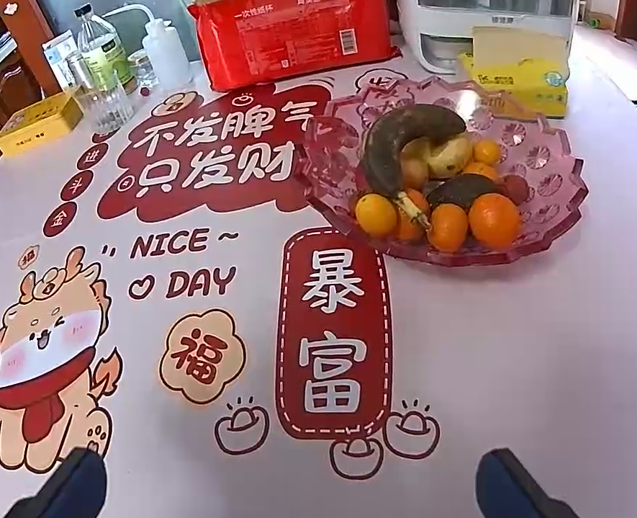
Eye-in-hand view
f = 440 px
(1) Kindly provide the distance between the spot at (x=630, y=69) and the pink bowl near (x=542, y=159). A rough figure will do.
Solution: ~260 cm.
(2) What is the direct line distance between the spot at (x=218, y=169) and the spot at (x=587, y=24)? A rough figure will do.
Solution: ~332 cm.
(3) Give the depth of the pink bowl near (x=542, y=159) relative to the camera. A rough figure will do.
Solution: ~40 cm.
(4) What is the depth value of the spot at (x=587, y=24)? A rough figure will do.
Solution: ~247 cm.
